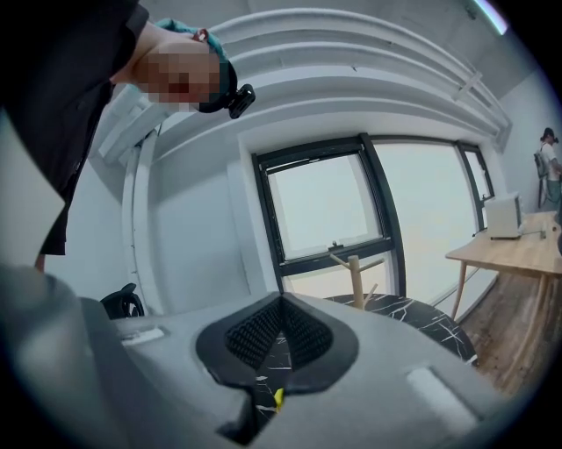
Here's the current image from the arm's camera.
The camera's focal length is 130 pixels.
**what is distance of the surface at <218, 227> to the camera
A rough figure will do. Reply in plain English.**
In this image, the depth of the surface at <218, 227> is roughly 69 cm.

**If I'm looking through this camera, how far away is the surface at <258, 212>? A rough figure will do. Reply in plain English.**
The z-distance from the camera to the surface at <258, 212> is 83 cm.

**please estimate depth for the surface at <349, 174>
A rough figure will do. Reply in plain English.**
In this image, the depth of the surface at <349, 174> is roughly 97 cm.

**How far back is the surface at <385, 131> relative to the surface at <306, 111>, as seen by the camera? A rough figure will do. Reply in plain English.**
The surface at <385, 131> is farther from the camera than the surface at <306, 111> by 18 cm.

